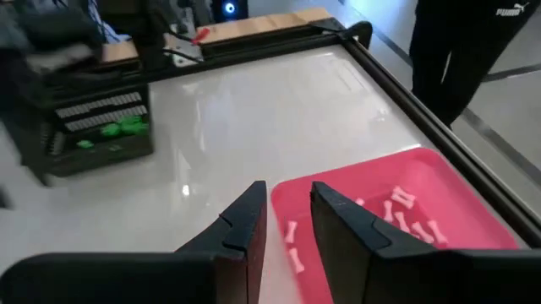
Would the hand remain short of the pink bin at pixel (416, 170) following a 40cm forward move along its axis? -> Nope.
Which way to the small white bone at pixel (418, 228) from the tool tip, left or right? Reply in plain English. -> In this image, the small white bone at pixel (418, 228) sits on the gripper's right.
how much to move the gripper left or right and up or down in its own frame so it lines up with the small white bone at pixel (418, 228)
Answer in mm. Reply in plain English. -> The sideways and vertical offset from the gripper's axis to the small white bone at pixel (418, 228) is 149mm right and 127mm down.
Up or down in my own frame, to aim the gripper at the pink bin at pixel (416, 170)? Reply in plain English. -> In gripper coordinates, the vertical direction toward the pink bin at pixel (416, 170) is down.
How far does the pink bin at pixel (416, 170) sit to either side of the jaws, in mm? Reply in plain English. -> With respect to the gripper tips, the lateral displacement of the pink bin at pixel (416, 170) is 155mm right.
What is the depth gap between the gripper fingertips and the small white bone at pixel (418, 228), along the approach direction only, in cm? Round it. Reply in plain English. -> The gripper's remaining advance to be level with the small white bone at pixel (418, 228) is 15cm.
